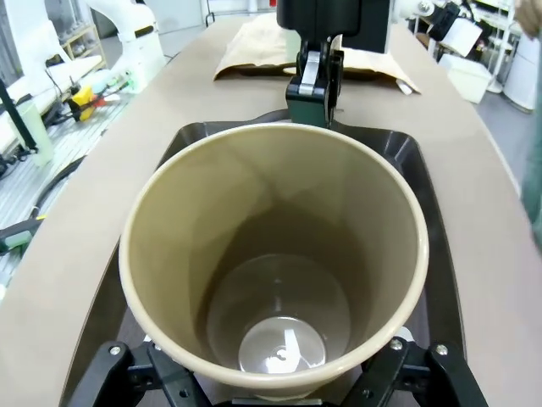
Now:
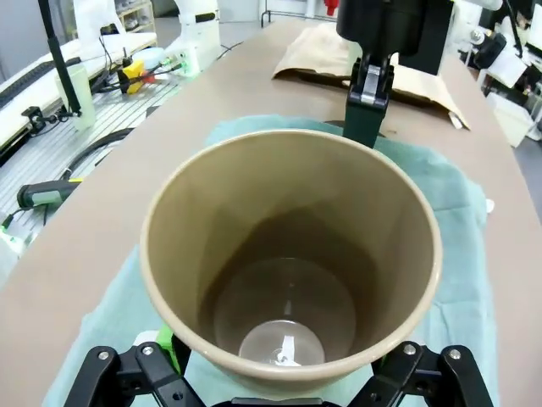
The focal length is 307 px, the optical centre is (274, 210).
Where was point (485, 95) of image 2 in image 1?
[438, 59]
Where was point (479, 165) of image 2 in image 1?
[435, 127]
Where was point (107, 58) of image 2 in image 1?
[56, 90]
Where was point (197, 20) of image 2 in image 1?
[137, 36]
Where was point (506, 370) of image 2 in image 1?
[497, 327]
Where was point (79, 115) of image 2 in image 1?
[36, 152]
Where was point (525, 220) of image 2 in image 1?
[491, 172]
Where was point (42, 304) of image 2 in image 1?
[28, 344]
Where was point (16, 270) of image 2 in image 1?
out of view
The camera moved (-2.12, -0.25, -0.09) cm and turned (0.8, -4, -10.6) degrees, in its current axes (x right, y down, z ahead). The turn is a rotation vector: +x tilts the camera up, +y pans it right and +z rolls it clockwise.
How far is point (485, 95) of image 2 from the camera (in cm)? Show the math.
Match in image 1: (438, 59)
Lens distortion: too large to triangulate
Estimated depth ≈ 222.9 cm
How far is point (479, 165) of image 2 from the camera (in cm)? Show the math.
Match in image 1: (435, 127)
Lens distortion: too large to triangulate
Estimated depth ≈ 37.9 cm
